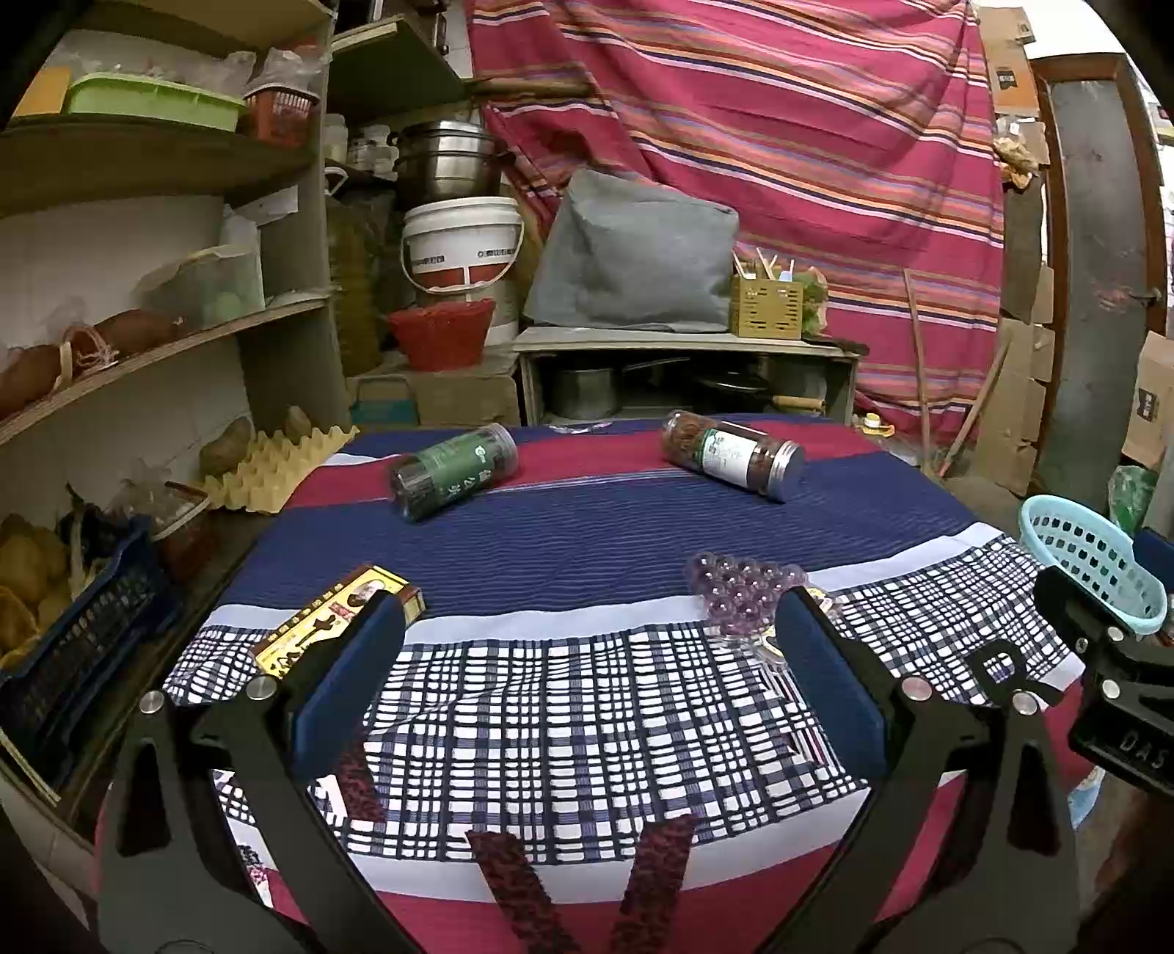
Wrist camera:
Give the pixel coordinates of a yellow box. Write none for anything that's not in the picture.
(x=331, y=616)
Can you see the green-labelled jar?
Yes.
